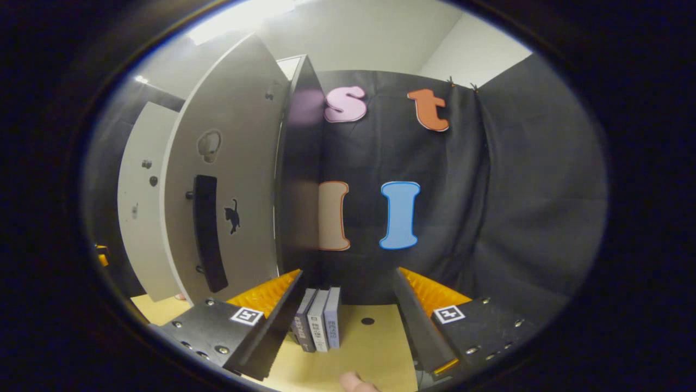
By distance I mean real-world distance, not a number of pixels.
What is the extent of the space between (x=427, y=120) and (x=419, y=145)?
0.159m

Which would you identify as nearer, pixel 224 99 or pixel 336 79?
pixel 224 99

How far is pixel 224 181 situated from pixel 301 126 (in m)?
0.318

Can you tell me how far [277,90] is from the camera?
314mm

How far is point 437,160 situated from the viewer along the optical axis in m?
0.687

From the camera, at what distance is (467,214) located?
0.680 m

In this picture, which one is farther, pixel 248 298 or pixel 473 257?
pixel 473 257

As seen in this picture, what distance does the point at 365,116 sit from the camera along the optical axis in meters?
0.693

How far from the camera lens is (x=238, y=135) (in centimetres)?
23.5

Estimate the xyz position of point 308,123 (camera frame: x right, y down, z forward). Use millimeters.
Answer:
(-133, -282, 506)

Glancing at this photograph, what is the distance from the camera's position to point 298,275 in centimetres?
13.3

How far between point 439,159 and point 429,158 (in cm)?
5.3

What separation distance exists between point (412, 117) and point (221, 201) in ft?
2.642

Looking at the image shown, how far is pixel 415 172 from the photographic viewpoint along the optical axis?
69.6cm

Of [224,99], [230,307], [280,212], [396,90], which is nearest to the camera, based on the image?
[230,307]

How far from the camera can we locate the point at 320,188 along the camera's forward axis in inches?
28.10

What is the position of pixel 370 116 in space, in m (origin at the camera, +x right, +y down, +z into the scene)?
(0.097, -0.422, 0.691)

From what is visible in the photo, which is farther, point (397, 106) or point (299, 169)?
point (397, 106)

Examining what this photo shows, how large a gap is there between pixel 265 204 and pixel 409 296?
1.082 ft

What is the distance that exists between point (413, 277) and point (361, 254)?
637 millimetres

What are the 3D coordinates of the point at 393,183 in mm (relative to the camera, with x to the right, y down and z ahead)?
(185, -81, 704)

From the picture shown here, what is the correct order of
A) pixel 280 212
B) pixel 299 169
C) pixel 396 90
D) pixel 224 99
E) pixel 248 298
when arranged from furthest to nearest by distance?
pixel 396 90 → pixel 299 169 → pixel 280 212 → pixel 224 99 → pixel 248 298

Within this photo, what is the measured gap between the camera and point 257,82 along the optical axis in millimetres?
235
